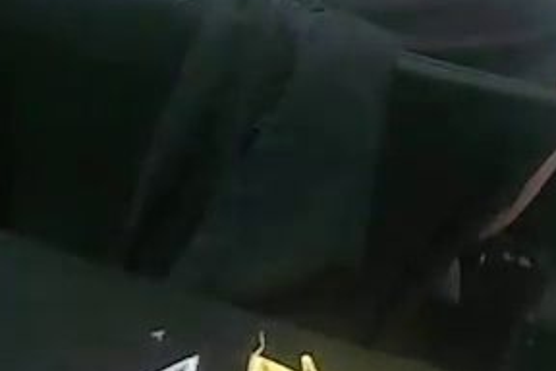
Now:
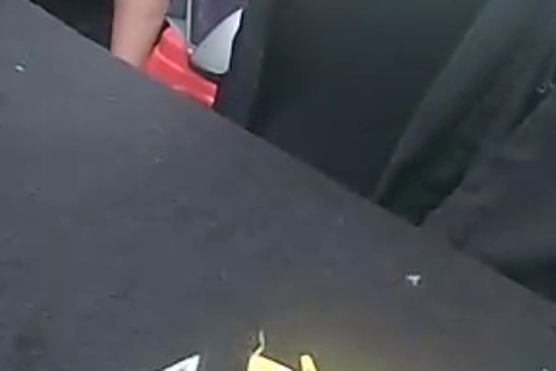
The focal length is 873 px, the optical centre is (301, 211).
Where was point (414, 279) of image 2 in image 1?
[159, 334]
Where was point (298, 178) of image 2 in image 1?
[28, 256]
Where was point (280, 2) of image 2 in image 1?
out of view
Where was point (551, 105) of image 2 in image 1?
[267, 139]
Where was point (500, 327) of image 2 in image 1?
hidden
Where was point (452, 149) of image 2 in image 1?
[186, 198]
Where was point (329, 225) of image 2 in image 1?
[65, 297]
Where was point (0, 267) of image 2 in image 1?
out of view
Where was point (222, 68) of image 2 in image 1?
out of view
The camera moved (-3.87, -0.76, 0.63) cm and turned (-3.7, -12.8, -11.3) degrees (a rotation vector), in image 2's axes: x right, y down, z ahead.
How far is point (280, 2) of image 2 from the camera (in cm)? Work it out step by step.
Match in image 1: out of view, so can't triangulate
Depth by eye ≈ 67.4 cm
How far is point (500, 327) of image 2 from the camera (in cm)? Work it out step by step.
Match in image 1: hidden, so can't triangulate
Depth by eye ≈ 45.4 cm
